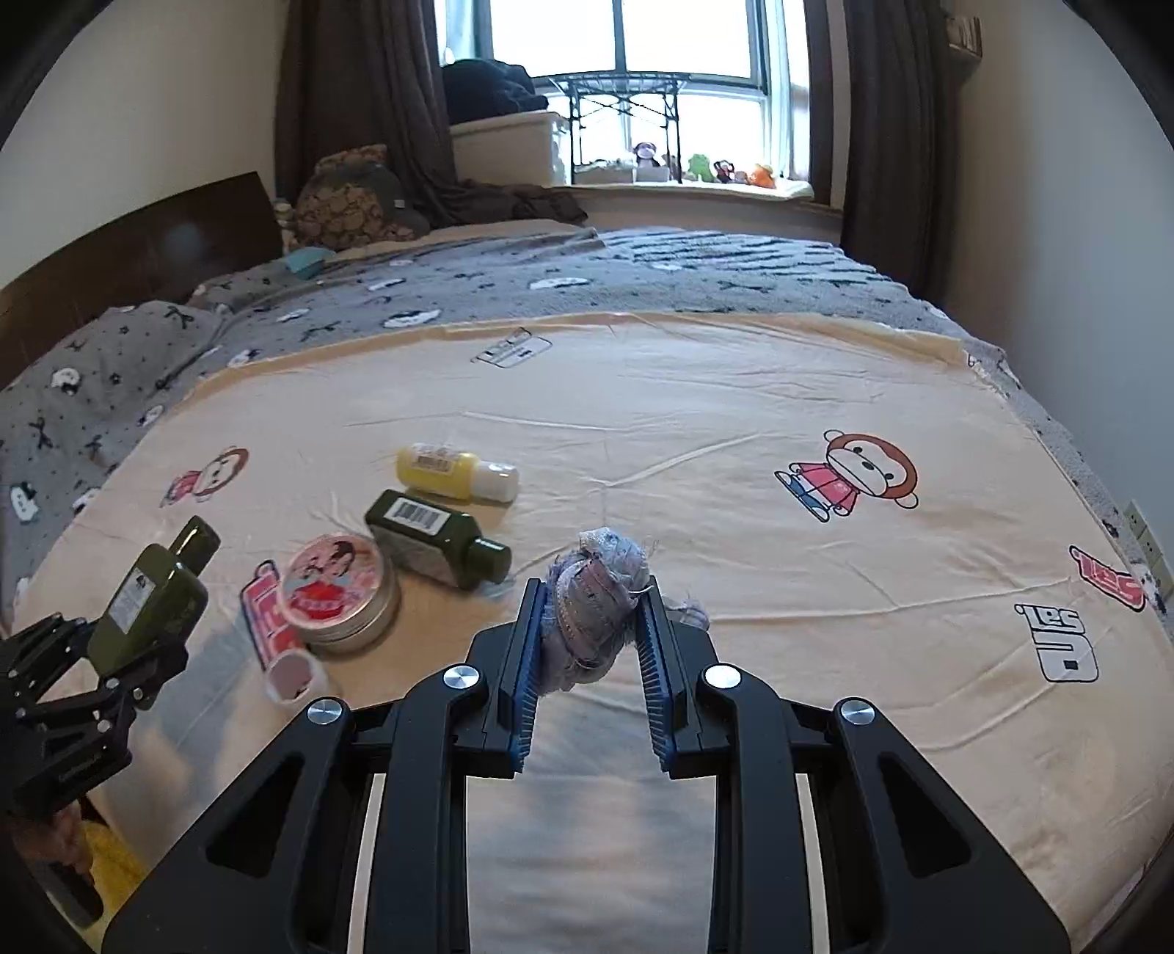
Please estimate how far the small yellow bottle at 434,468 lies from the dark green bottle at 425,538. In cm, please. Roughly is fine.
8cm.
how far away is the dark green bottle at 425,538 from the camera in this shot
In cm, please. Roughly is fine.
21cm.
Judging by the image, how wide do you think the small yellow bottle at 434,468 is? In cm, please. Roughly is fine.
3cm.
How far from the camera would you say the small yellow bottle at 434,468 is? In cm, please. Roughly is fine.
28cm.
